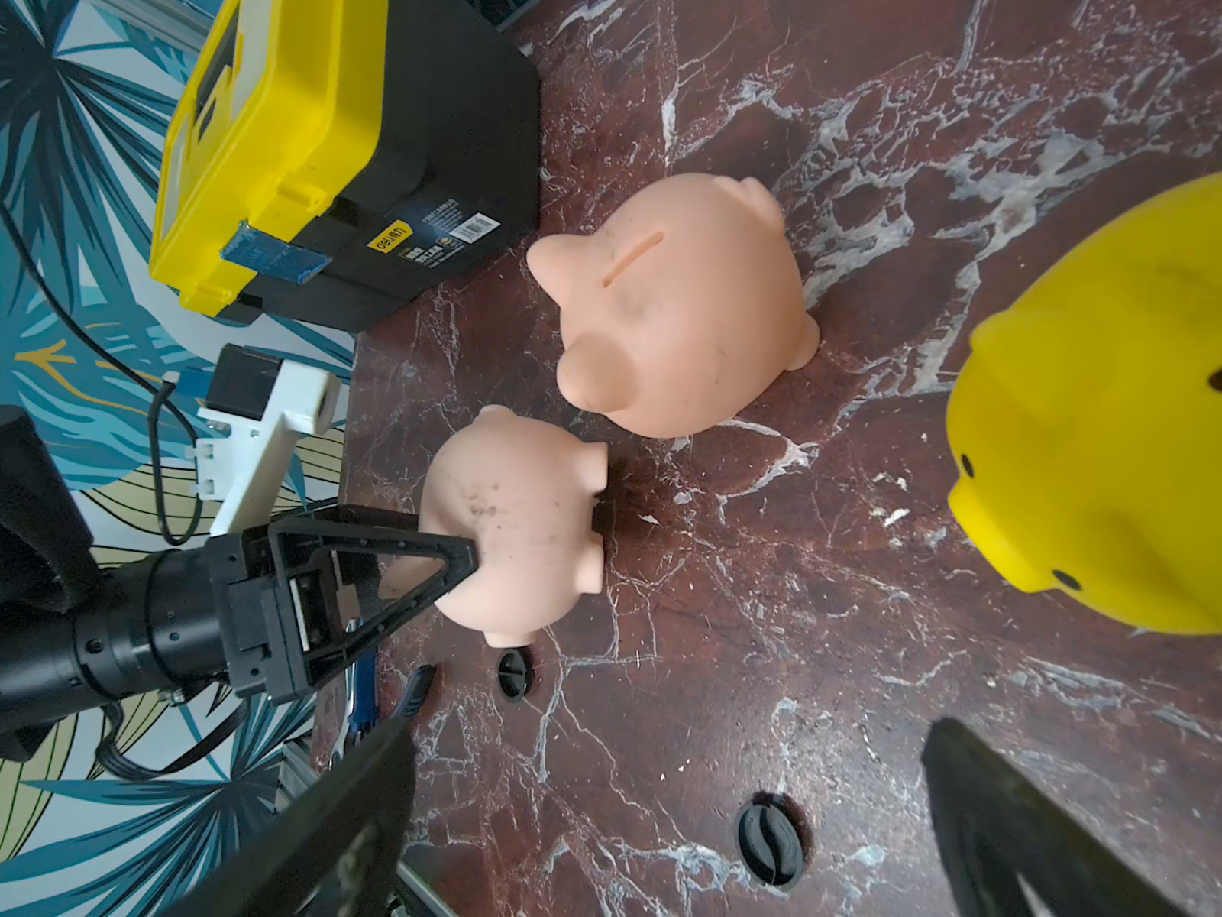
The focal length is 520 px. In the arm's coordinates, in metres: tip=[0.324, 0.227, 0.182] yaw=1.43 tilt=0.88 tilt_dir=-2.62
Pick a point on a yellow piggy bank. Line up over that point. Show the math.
Yellow piggy bank: pixel (1179, 406)
Going straight down, the gripper lands at: (897, 637)
Error right in the picture ≈ 0.085 m
Error up in the picture ≈ 0.062 m
Picture right, in the arm's axes = (cos(yaw), sin(yaw)) = (cos(1.43), sin(1.43)) = (0.140, 0.990)
Picture up, in the arm's axes = (-sin(yaw), cos(yaw)) = (-0.990, 0.140)
Move = error right · picture right + error up · picture up = 0.085 · (0.140, 0.990) + 0.062 · (-0.990, 0.140) = (-0.049, 0.093) m
Goal = tip + move = (0.324, 0.227) + (-0.049, 0.093) = (0.275, 0.320) m
Distance to move = √((-0.049)² + 0.093²) = 0.105 m
Lined up before the move (within 0.02 m)? 0.105 ≥ 0.02, so no
